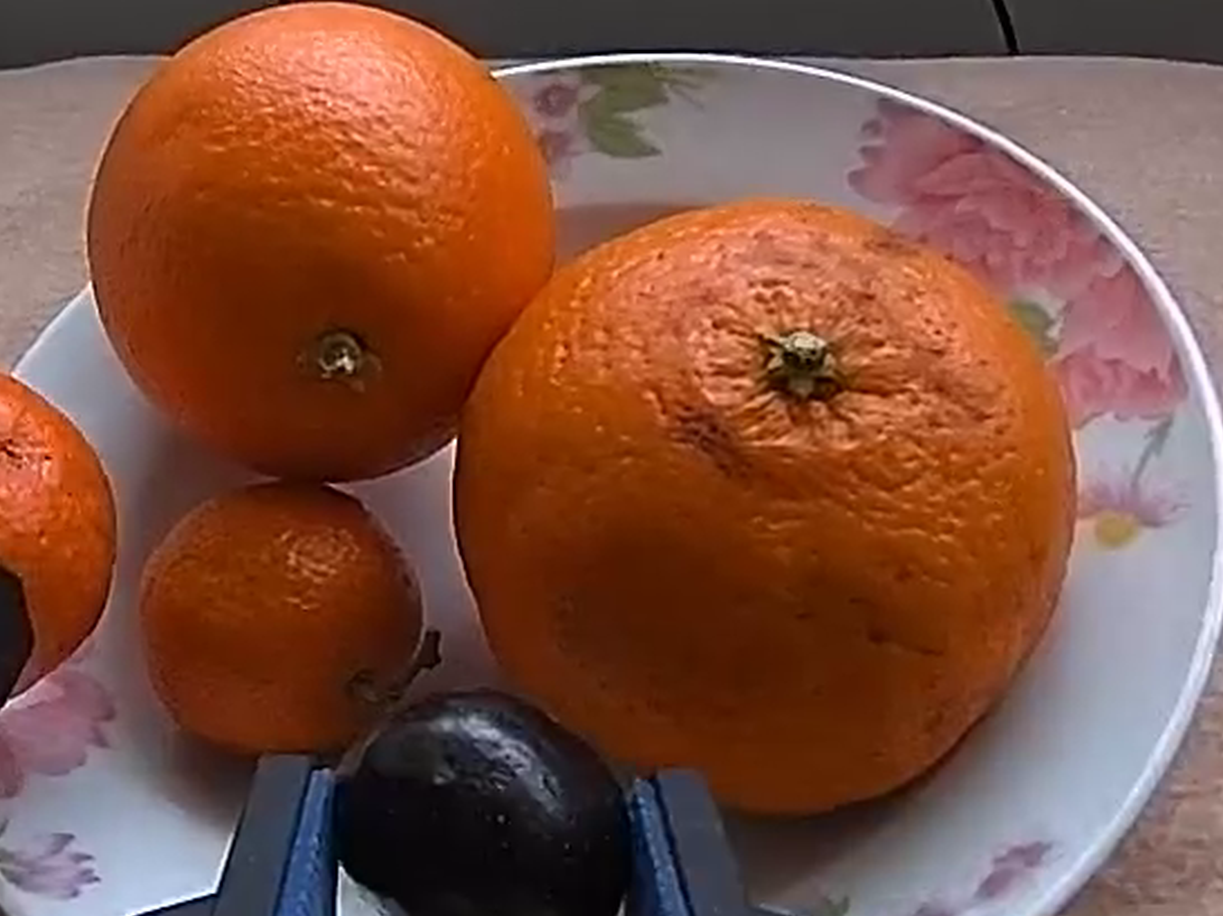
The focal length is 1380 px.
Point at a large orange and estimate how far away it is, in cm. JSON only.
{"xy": [762, 471], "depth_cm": 13.4}
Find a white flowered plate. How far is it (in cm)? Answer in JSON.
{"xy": [90, 816], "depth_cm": 16.4}
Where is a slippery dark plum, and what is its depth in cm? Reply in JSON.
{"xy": [475, 816], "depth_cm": 10.9}
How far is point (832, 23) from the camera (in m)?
0.414
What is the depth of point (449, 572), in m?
0.189
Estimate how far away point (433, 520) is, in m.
0.193
